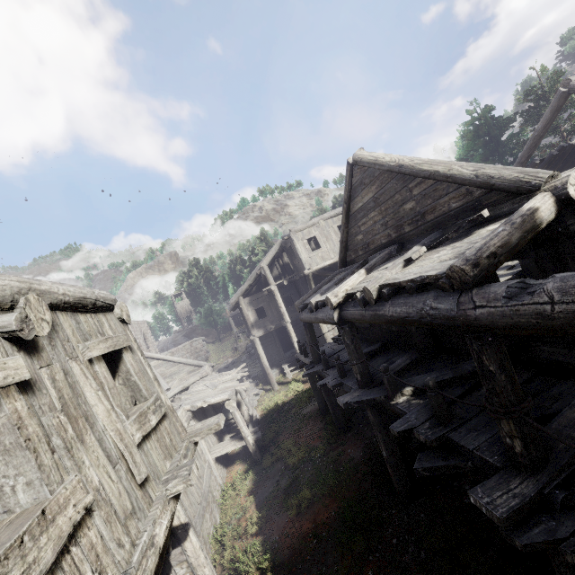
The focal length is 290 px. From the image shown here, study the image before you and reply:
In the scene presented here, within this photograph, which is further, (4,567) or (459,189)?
(459,189)

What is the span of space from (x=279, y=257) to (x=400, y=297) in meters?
18.9

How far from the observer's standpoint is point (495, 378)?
3686 mm

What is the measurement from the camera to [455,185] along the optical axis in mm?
5848

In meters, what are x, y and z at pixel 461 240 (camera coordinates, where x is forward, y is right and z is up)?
(5.32, 3.21, 0.87)

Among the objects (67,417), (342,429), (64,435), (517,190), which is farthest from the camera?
(342,429)

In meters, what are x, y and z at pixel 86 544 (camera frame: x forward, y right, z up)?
(2.32, -1.62, -2.07)

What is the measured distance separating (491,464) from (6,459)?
5.38 m

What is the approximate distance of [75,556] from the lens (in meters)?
2.18

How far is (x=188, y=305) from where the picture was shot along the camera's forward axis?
70500 mm

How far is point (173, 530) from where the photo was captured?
9172mm

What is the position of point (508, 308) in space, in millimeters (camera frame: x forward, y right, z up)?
(3111, 2397, -228)

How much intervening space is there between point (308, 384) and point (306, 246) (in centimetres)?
963

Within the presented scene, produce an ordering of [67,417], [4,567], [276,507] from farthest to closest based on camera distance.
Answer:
[276,507]
[67,417]
[4,567]

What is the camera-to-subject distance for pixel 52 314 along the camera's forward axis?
130 inches

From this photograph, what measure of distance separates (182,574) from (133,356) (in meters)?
9.09

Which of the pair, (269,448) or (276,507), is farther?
(269,448)

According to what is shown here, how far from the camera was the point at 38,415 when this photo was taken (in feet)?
8.15

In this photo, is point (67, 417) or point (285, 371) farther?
point (285, 371)

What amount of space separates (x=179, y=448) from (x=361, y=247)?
8.32 m

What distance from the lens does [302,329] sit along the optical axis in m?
25.5

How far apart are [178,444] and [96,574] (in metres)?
2.63

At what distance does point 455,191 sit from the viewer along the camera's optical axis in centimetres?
589
